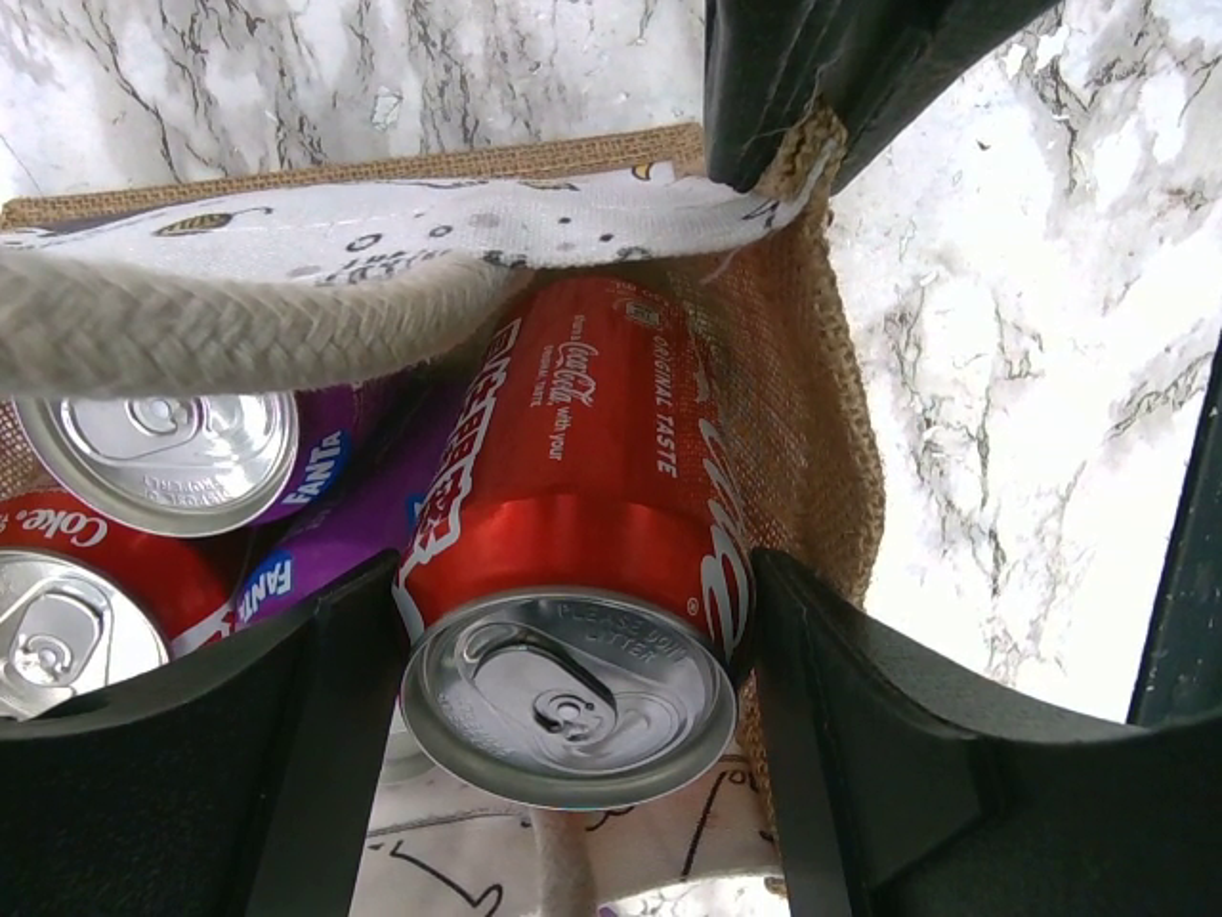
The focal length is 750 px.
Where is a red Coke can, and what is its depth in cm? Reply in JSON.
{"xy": [575, 581], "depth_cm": 10.7}
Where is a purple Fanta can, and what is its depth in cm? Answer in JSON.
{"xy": [367, 516], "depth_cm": 16.1}
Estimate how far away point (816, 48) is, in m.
0.081
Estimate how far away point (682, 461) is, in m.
0.129
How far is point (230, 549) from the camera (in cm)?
17.6
